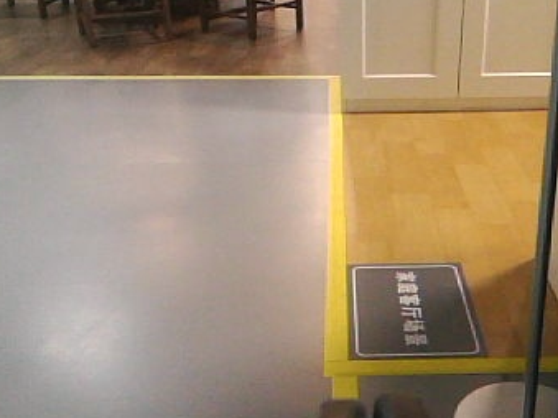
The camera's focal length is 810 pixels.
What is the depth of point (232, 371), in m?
1.74
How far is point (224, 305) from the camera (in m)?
1.99
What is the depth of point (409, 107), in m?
3.51
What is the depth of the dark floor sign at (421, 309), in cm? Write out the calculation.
Physical size ≈ 28.9 cm
Edges: (353, 312), (473, 308)
Apparent size = √((473 - 353)² + (312 - 308)²) = 120 px
Depth = focal length × physical size / apparent size = 810 × 28.9 / 120 = 195.1 cm
